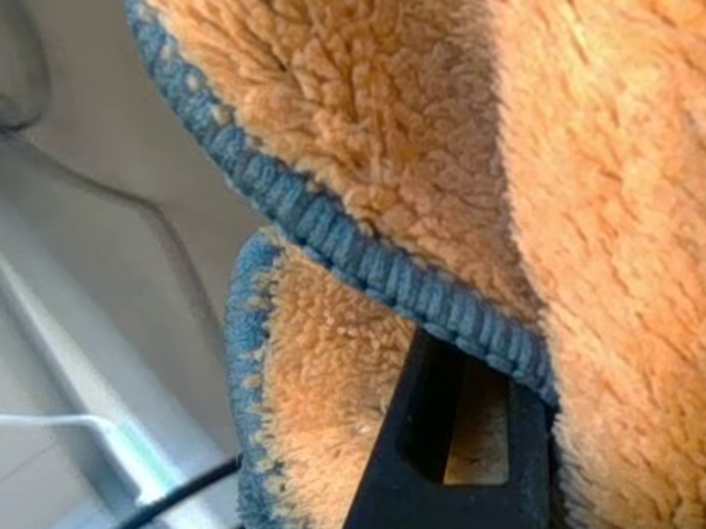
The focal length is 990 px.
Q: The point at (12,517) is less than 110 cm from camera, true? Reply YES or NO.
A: NO
